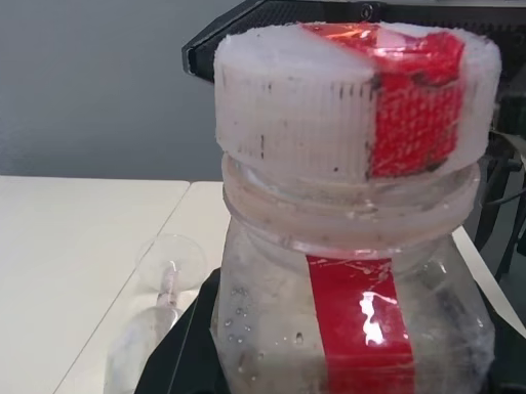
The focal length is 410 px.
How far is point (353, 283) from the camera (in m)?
0.059
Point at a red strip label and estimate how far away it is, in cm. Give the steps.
Position in the image: (368, 350)
Edges: (327, 370), (412, 359)
Span in pixels = √((412 - 327)² + (370 - 359)²) = 86 px
Actual span ≈ 1.2 cm
Depth = focal length × actual span / span in pixels = 410 × 1.2 / 86 = 5.7 cm
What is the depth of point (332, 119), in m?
0.058
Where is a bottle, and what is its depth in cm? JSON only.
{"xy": [354, 332], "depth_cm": 5.7}
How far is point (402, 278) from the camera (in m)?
0.061
